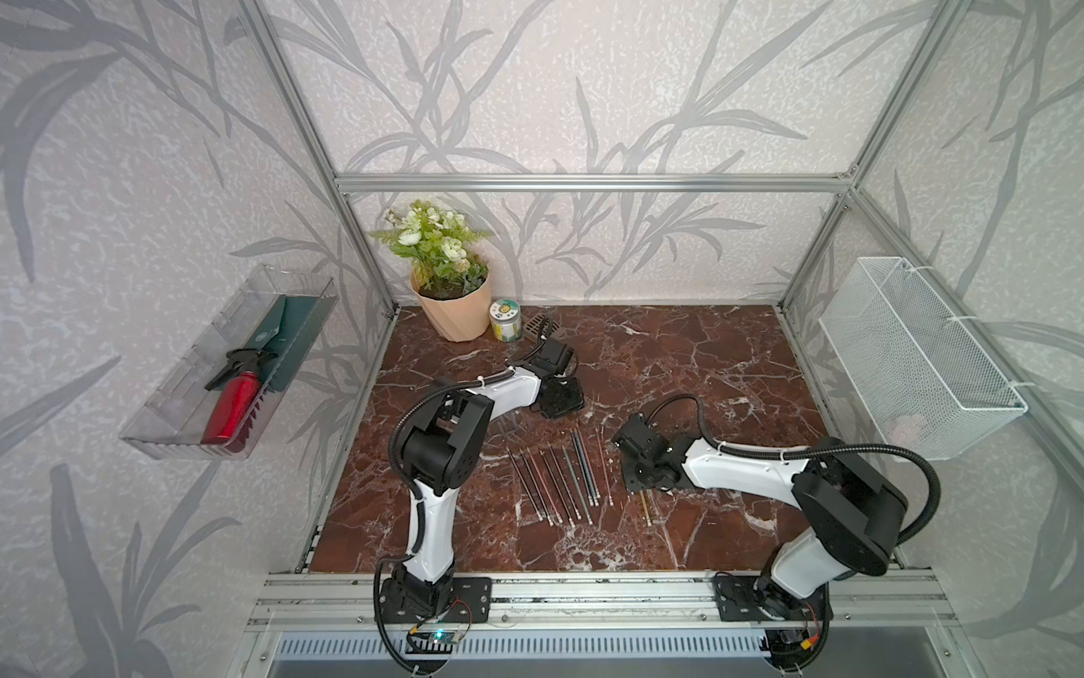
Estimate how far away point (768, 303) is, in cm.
126.0
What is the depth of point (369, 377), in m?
1.127
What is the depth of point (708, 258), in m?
1.159
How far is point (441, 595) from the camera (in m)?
0.656
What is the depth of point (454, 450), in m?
0.540
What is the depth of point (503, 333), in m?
1.121
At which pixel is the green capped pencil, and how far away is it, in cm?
(578, 437), 95.3 cm
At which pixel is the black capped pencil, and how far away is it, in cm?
(558, 488), 88.0 cm
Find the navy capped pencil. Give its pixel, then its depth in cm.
(590, 501), 86.2 cm
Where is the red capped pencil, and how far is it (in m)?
(558, 518), 0.842 m
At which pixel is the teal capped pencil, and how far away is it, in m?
(571, 466), 0.911 m
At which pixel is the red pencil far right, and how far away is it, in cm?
(600, 442), 94.8 cm
